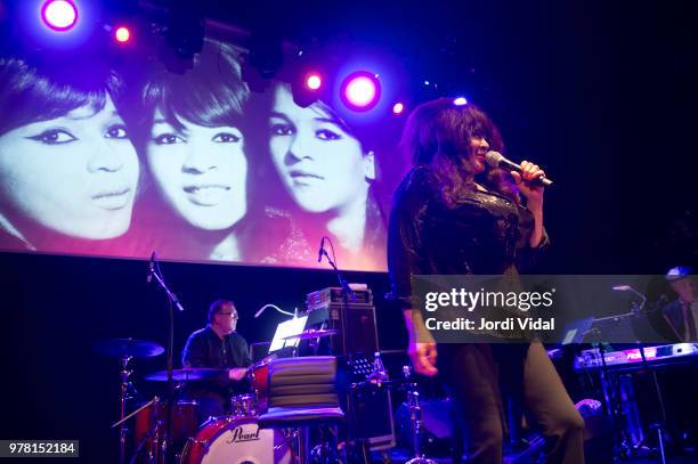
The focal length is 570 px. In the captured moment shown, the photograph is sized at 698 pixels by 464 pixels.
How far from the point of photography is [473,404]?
1.84 m

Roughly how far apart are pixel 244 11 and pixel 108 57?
1.53 m

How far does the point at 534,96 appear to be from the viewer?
709 cm

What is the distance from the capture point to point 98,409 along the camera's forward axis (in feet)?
18.3

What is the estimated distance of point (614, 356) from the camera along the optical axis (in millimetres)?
5867

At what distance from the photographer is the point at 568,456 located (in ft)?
5.93

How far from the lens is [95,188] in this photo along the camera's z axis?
5.05m

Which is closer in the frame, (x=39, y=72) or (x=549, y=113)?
(x=39, y=72)

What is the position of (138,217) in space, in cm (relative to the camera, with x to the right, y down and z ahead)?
(-191, -13, 518)

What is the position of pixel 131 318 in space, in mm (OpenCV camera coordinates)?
(-2264, 903, 5941)

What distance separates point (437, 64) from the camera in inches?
263

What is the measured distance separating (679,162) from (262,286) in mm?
5435

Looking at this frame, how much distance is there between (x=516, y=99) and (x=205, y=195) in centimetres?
406

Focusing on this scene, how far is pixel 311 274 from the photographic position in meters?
6.99

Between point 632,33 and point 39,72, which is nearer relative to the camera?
point 39,72

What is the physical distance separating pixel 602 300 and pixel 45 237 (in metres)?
6.48

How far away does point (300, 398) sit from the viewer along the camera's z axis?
13.1 feet

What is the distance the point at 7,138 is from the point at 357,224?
332cm

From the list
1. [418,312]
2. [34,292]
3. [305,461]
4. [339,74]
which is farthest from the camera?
[339,74]

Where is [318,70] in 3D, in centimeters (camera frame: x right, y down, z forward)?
(-33, -175, 616)

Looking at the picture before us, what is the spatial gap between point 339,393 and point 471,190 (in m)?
2.67

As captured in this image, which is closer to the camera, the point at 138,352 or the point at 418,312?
the point at 418,312

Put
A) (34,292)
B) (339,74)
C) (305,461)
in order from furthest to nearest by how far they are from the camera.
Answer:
(339,74) > (34,292) > (305,461)
